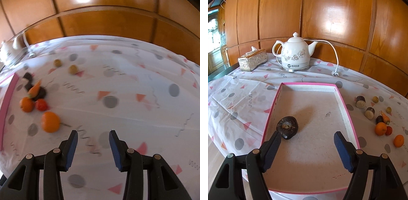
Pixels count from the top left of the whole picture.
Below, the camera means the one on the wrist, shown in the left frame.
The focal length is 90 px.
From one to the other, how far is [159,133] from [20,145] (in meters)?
0.308

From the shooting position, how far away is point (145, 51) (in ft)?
0.777

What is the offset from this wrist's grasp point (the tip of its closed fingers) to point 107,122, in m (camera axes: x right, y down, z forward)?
(0.023, -0.004, 0.048)

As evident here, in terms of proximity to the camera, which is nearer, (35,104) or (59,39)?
(35,104)

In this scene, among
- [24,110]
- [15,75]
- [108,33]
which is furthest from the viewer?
[108,33]

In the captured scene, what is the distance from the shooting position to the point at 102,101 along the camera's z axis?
19.8cm

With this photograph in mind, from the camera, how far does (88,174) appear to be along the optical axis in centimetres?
12.2

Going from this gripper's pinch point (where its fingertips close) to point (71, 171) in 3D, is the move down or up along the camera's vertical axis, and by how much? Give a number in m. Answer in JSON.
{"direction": "down", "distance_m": 0.077}

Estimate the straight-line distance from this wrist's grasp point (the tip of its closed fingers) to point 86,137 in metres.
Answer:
0.043

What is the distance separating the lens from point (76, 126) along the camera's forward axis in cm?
17.2

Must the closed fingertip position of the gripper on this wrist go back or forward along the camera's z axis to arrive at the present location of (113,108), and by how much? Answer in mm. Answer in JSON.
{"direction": "forward", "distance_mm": 63}

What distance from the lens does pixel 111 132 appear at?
0.355ft

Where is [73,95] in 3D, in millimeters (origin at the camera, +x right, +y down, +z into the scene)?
(-60, -11, 211)

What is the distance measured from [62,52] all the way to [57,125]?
25.8 cm

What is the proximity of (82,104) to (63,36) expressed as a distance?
15.15 inches

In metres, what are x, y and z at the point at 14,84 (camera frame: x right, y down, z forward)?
(-0.318, -0.067, 0.244)

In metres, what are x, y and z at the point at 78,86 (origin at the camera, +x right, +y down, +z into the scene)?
(-0.051, -0.032, 0.223)

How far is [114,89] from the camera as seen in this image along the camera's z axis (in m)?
0.213

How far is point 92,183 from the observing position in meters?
0.112

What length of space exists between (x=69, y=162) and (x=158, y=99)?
215mm

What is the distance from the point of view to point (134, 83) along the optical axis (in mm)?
221

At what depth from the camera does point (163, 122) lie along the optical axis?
16.4 cm

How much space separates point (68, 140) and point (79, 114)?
0.099 meters

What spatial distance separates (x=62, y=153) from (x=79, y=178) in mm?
99

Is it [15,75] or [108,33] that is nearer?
[15,75]

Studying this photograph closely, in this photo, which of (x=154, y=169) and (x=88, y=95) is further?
(x=88, y=95)

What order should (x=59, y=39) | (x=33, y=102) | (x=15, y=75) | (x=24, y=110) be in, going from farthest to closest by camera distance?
(x=59, y=39)
(x=15, y=75)
(x=33, y=102)
(x=24, y=110)
